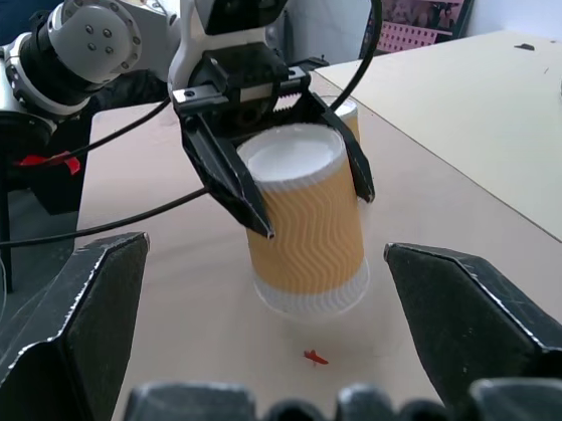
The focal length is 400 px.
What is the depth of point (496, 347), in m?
0.064
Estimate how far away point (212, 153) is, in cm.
19.9
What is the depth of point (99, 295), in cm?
6.7
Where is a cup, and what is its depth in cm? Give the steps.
Position in the image: (310, 269)
Edges: (286, 125), (318, 319)
Apparent size = sqrt((318 - 286)^2 + (319 - 125)^2) = 197 px
Real size: about 11.2 cm
Distance = focal length * real size / apparent size = 400 * 11.2 / 197 = 22.7 cm
